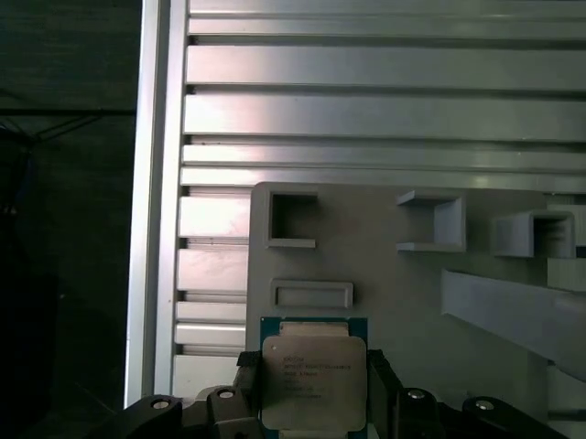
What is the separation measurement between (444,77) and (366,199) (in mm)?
114

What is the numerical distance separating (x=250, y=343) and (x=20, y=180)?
1170 mm

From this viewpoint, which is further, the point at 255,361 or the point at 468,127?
the point at 468,127

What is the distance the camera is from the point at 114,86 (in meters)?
1.194

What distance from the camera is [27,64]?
1213mm

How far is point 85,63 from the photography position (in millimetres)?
1204

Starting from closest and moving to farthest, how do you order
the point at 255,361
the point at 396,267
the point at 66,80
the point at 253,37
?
the point at 255,361, the point at 396,267, the point at 253,37, the point at 66,80

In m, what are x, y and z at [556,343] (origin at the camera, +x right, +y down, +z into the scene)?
(0.101, 0.046, 0.136)

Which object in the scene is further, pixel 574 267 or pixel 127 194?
pixel 127 194

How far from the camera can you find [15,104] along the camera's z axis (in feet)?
3.955

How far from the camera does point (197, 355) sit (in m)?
0.273

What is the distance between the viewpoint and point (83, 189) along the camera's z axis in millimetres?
1155

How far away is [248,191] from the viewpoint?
0.279 meters

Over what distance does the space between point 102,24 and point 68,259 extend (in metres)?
0.792

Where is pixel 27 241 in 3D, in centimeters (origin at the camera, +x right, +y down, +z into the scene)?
(-84.0, 5.9, 114.7)

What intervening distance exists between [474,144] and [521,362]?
0.538 feet

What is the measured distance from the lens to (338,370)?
0.485 ft

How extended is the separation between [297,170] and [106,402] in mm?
1168

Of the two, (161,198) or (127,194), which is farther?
(127,194)

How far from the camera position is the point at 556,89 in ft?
0.900

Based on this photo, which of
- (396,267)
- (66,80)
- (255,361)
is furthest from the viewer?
(66,80)

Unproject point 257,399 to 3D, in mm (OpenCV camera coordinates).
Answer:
(-13, 68, 141)

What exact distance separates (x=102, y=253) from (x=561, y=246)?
1.192 metres
